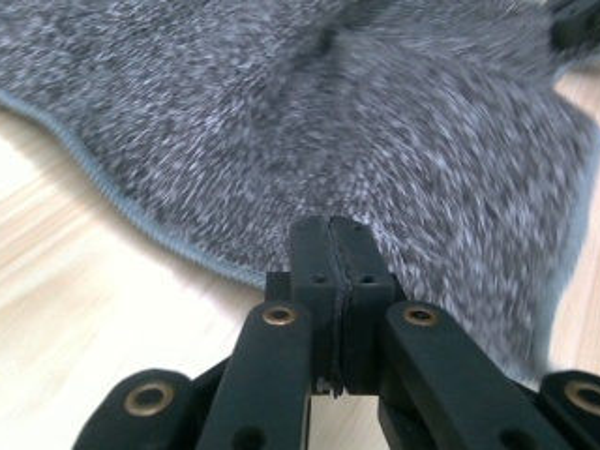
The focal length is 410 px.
estimated depth of the hem near (171, 240):
4.8 inches
greater camera distance (the spot at pixel (345, 74), the spot at pixel (162, 175)):
the spot at pixel (345, 74)
range to the spot at pixel (25, 415):
4.0 inches
the spot at pixel (454, 216) → the hem near (171, 240) length:
4.2 inches
distance from camera to the spot at pixel (126, 102):
6.3 inches
spatial distance the spot at pixel (179, 347) to the spot at pixel (126, 102):
4.0 inches
deeper of the spot at pixel (454, 216) and the spot at pixel (70, 250):
the spot at pixel (454, 216)
